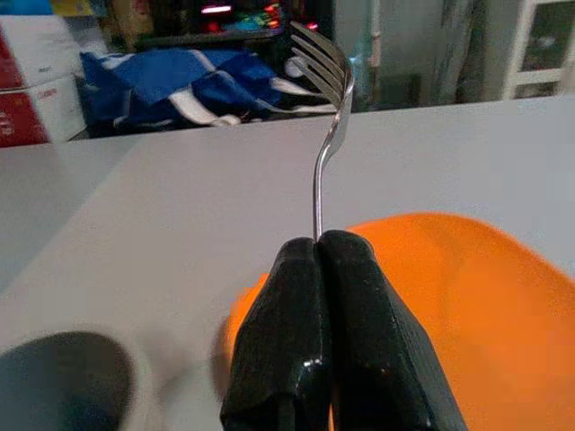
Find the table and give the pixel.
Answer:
(180,215)

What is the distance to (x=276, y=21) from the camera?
3.545 ft

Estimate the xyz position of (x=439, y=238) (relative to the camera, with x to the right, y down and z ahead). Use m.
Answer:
(0.110, 0.017, 0.261)

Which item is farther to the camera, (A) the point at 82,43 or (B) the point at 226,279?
(A) the point at 82,43

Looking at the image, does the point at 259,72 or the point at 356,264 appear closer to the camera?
the point at 356,264

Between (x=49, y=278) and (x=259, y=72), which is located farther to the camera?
(x=259, y=72)

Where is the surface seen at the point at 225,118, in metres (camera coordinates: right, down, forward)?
(-0.111, -0.174, 0.650)

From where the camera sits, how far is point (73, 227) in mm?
357

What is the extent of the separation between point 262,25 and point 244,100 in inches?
18.78

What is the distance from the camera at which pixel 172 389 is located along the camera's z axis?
189 mm

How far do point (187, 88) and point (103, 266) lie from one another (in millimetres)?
498

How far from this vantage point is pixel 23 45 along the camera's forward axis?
1.945ft

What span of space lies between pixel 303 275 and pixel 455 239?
217 mm

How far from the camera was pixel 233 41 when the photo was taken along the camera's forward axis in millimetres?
887

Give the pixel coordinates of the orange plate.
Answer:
(468, 296)

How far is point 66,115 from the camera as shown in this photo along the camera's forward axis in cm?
68.6

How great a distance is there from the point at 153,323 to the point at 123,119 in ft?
1.94

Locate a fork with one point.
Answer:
[337,132]

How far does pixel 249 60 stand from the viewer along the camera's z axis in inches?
30.22

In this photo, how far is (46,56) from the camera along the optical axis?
644mm
